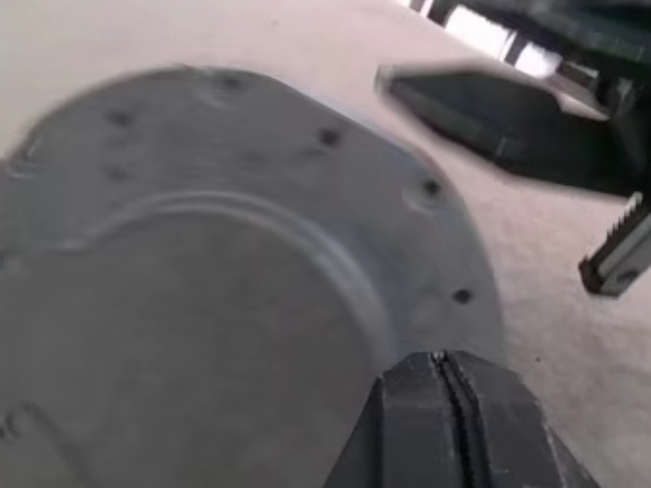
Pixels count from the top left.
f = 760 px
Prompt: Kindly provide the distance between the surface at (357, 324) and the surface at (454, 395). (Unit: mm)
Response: 33 millimeters

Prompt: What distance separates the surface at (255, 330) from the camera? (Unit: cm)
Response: 11 centimeters

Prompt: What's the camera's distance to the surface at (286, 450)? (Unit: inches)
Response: 4 inches

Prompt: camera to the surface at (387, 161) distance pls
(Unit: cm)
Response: 11 centimeters

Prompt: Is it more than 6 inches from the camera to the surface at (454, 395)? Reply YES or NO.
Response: NO

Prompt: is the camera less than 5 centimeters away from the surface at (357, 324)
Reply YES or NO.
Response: NO

